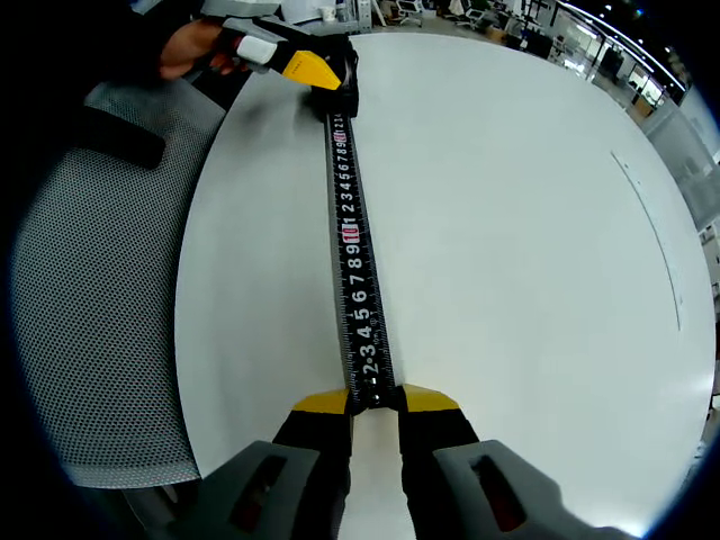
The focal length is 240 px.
- Looking at this photo, what's the depth of pixel (534,167)? No need to be exact.
- Approximately 0.17 m.
- Estimate the camera's range to the case located at (347,97). No need to be exact.
- Approximately 0.18 m.
- Which one is farther, camera-wise: pixel (422,262) or pixel (492,169)?
- Pixel (492,169).
- Please report the distance between the lens and pixel (444,81). No need to be exact.
- Approximately 0.23 m.
